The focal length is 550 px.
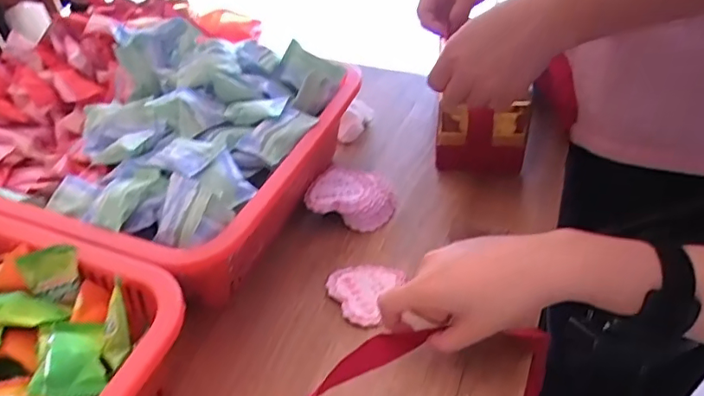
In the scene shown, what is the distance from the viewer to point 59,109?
578 millimetres

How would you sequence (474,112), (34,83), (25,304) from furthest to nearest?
(34,83) > (474,112) > (25,304)

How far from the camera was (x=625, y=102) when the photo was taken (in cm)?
50.0

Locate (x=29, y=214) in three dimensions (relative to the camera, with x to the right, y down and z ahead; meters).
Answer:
(-0.242, 0.013, 0.412)

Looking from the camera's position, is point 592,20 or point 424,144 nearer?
point 592,20

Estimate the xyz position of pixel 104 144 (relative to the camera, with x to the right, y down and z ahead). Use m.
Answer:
(-0.222, -0.048, 0.492)

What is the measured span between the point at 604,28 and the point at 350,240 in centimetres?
27.3

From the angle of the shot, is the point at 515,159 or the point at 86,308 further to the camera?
the point at 515,159

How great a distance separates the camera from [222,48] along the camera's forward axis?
531 millimetres

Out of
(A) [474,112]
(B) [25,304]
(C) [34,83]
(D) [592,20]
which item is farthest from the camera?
(C) [34,83]

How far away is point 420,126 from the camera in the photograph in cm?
63.0

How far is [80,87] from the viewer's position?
577 mm

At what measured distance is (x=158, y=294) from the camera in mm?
350

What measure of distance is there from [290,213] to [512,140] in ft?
0.77

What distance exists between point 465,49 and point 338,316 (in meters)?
0.25

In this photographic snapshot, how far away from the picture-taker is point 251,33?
1.90 m

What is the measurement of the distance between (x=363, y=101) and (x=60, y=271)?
14.75 inches

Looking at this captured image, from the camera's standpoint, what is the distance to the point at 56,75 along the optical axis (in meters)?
0.57

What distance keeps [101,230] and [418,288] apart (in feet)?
0.75

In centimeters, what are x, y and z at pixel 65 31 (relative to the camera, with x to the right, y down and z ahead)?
(-31.5, -18.3, 60.2)

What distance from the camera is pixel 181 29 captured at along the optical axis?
553 mm

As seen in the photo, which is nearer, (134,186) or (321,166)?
(134,186)

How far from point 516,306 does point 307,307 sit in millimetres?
176
